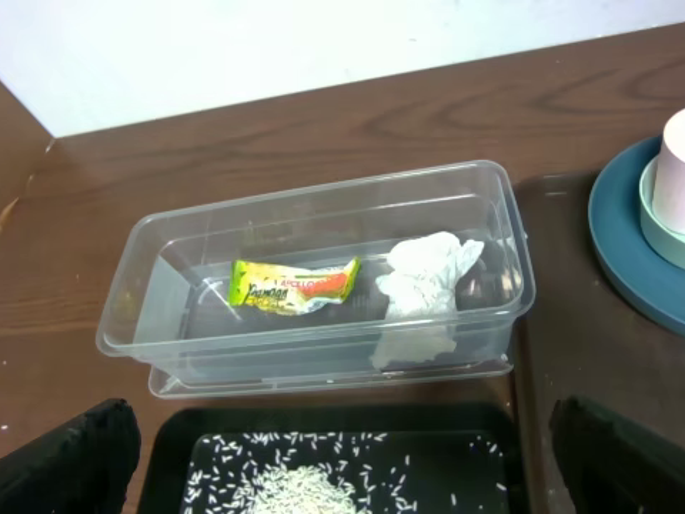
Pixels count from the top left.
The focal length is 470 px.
- Which arrow key, right or left, moves a cursor on this image from the yellow-green-orange snack wrapper toward the white tissue?
1: right
2: left
- 1
- Is the white tissue in the direction the gripper goes when it moves right in the camera image?
1: no
2: yes
- 2
- If the yellow-green-orange snack wrapper switched sides relative to the gripper, would it end up on the camera's right?
1: yes
2: no
- 1
